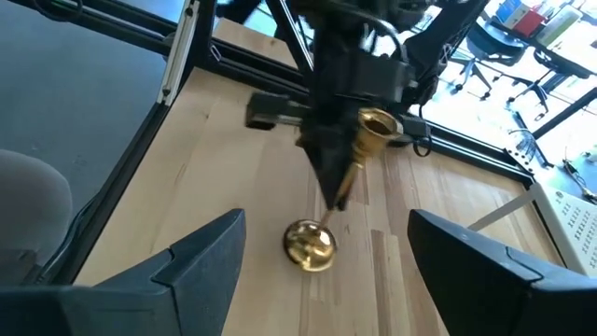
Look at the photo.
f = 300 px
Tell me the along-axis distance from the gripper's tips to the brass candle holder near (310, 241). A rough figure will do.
around 9 inches
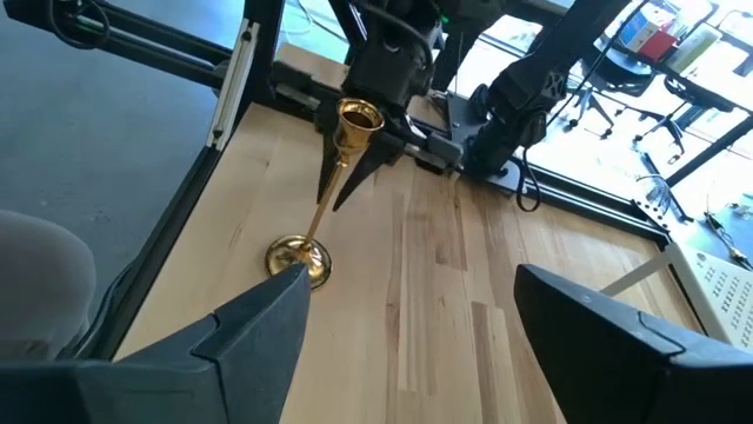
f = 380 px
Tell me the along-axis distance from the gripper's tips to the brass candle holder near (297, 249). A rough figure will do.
around 10 inches
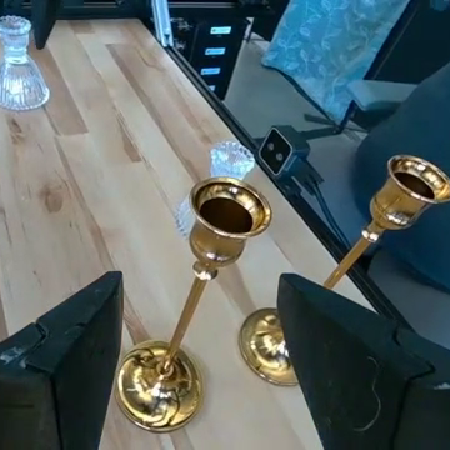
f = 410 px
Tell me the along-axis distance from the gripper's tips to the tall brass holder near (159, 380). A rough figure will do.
around 6 inches
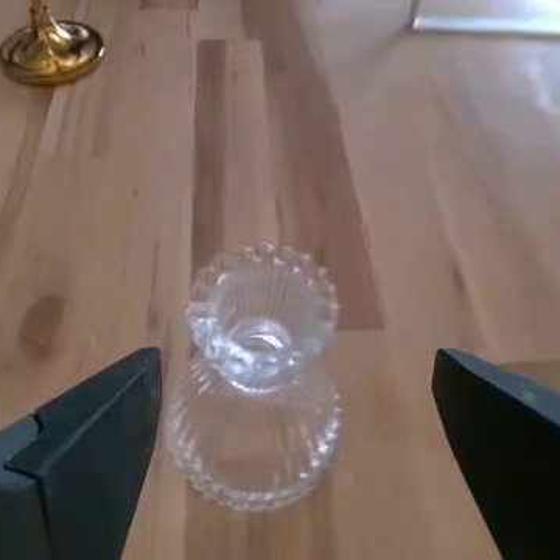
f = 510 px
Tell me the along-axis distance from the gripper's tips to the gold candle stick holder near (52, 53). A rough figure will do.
around 10 inches
